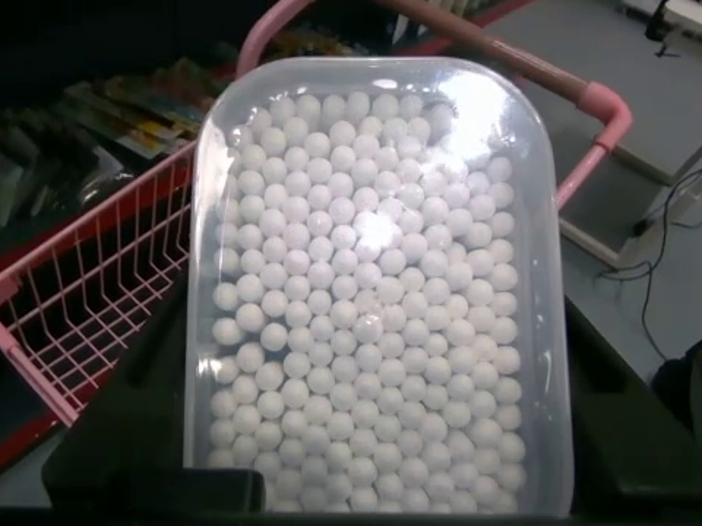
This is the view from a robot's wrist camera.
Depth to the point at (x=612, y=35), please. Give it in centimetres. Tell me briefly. The point at (x=612, y=35) is at a depth of 295.8 cm.
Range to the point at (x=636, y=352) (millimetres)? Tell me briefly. The depth of the point at (x=636, y=352) is 1488 mm.
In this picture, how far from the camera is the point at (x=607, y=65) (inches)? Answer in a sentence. The camera is separated from the point at (x=607, y=65) by 107.4 in.
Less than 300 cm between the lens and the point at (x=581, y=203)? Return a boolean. true
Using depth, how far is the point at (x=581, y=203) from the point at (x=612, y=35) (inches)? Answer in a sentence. The actual distance between the point at (x=581, y=203) and the point at (x=612, y=35) is close to 67.6 in.
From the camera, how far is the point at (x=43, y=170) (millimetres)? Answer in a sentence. Looking through the camera, the point at (x=43, y=170) is about 736 mm away.
